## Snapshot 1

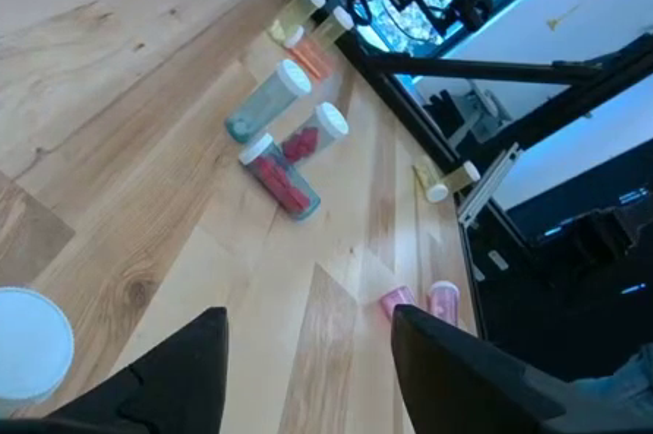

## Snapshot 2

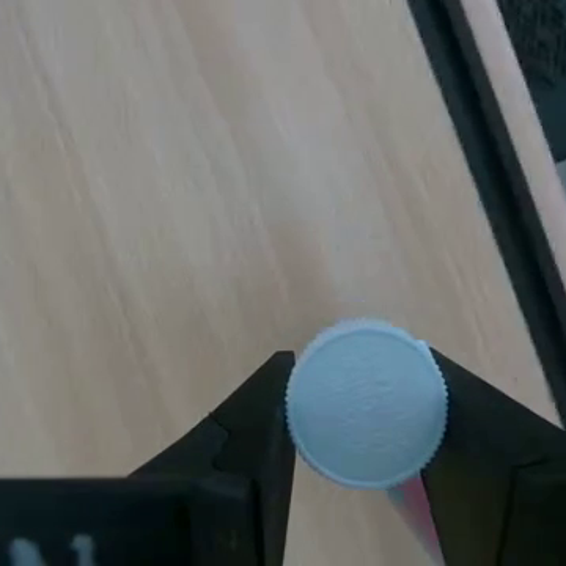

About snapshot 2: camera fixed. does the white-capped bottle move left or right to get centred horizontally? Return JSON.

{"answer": "left"}

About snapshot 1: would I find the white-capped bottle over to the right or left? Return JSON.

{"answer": "left"}

